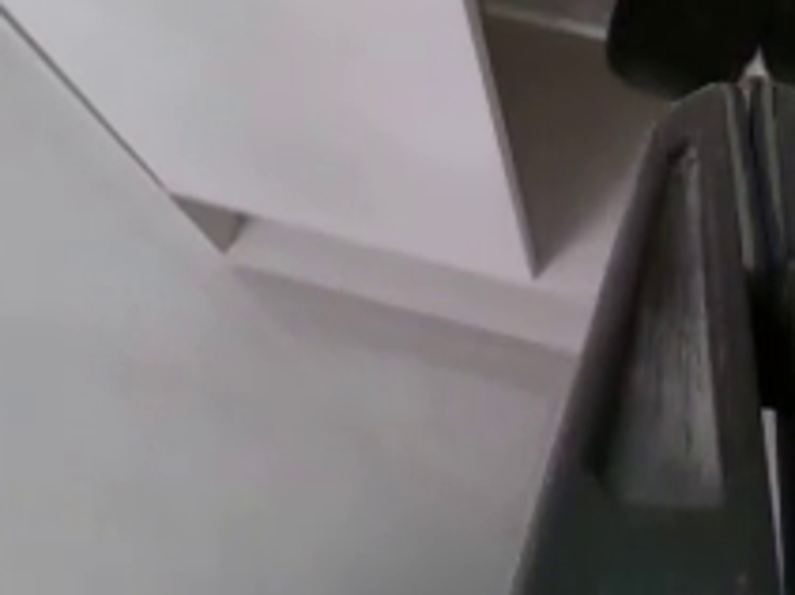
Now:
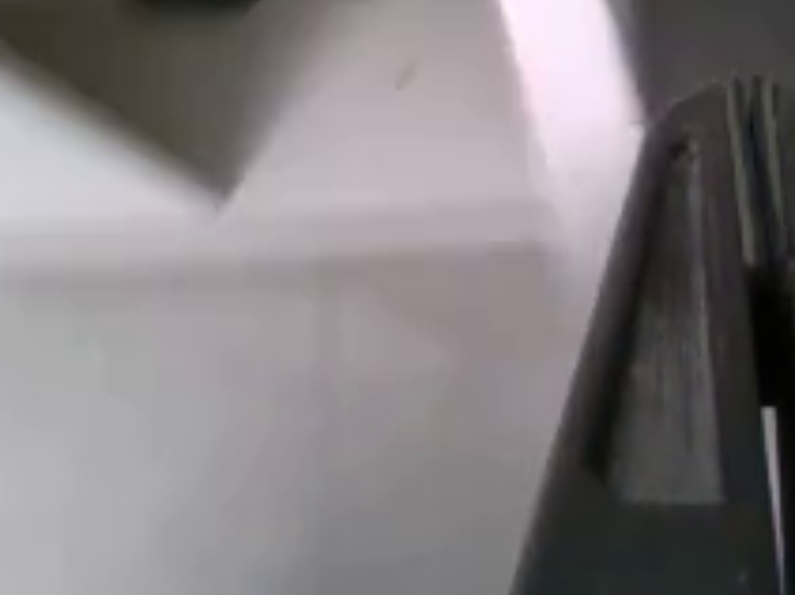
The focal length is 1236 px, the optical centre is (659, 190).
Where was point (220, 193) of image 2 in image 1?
[538, 262]
